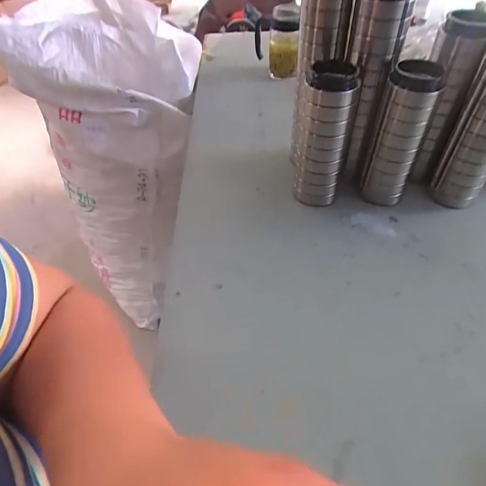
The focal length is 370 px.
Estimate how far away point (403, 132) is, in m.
0.47
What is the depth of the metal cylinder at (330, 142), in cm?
50.4
